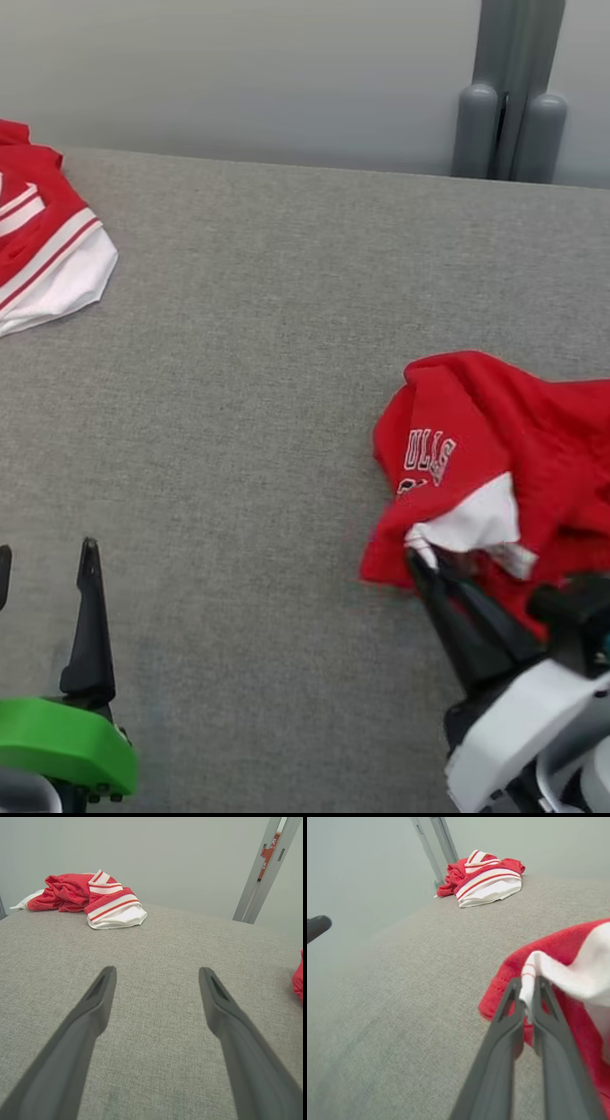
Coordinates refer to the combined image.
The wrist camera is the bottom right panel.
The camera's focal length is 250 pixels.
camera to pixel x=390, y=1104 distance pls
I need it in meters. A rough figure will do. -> 0.21
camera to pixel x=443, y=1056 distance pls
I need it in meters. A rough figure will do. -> 0.22
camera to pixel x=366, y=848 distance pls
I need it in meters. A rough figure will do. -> 0.98
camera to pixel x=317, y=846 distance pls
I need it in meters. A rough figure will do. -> 0.90
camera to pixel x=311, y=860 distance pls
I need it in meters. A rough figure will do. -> 0.90
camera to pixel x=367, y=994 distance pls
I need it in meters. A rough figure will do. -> 0.35
